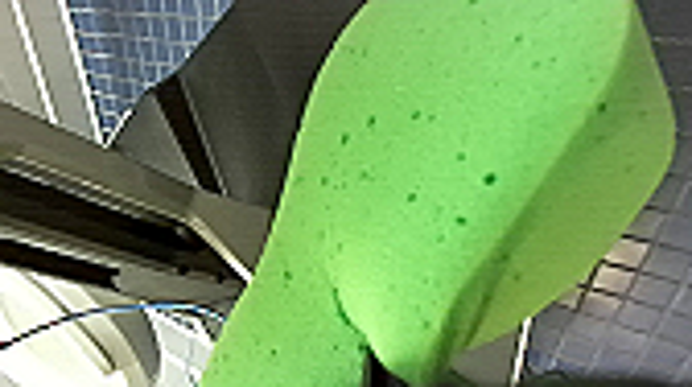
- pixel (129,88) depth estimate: 35.8 inches
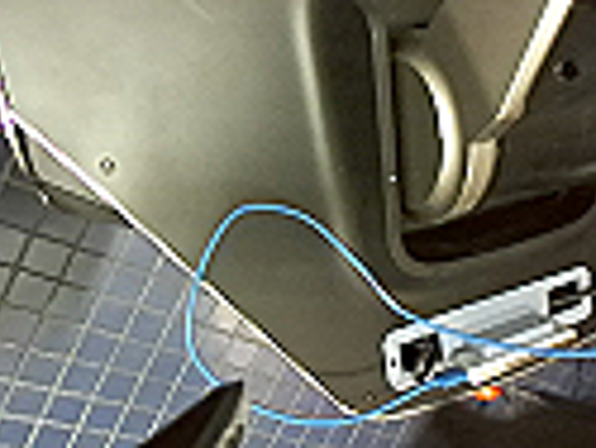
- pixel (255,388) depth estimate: 27.3 inches
